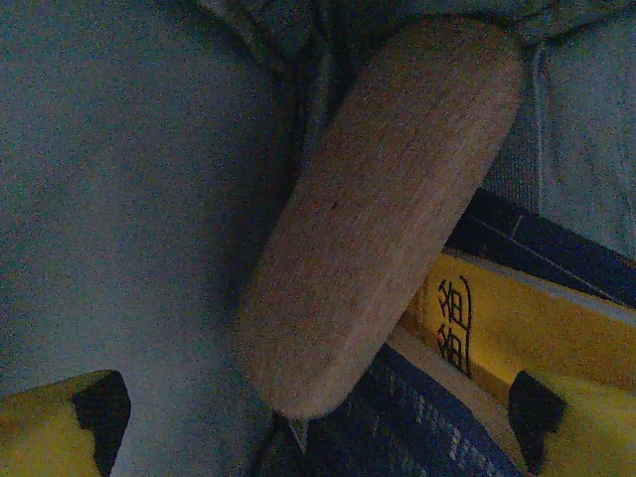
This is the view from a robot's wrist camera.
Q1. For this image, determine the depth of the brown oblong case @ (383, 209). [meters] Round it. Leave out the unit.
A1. 0.10

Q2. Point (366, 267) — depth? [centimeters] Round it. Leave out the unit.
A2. 10

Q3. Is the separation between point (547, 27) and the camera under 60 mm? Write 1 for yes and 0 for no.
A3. 0

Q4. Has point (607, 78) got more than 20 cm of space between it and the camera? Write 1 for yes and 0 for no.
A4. 0

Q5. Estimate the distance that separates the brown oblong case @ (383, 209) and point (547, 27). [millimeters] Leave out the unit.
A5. 71

